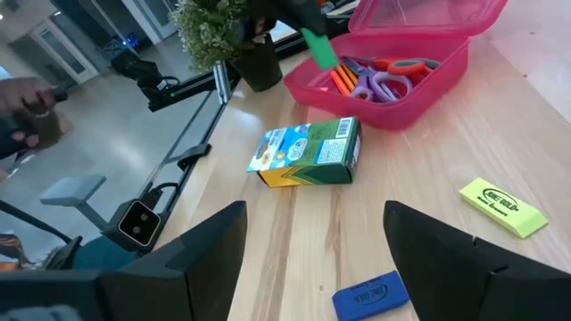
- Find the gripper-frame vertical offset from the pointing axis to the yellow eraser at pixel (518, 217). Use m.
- Down: 0.044 metres.
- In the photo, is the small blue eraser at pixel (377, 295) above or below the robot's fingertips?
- Below.
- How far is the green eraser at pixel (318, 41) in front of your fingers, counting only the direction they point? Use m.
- 0.209 metres.
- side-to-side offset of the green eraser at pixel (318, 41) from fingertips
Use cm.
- Right: 2.0 centimetres.
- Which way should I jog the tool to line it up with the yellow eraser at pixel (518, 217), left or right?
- Right.
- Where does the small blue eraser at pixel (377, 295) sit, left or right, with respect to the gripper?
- Right.
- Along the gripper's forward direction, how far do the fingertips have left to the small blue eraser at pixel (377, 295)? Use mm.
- 51 millimetres.
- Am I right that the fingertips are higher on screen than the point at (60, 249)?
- Yes.
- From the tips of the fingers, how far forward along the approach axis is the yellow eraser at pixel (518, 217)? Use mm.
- 65 millimetres.
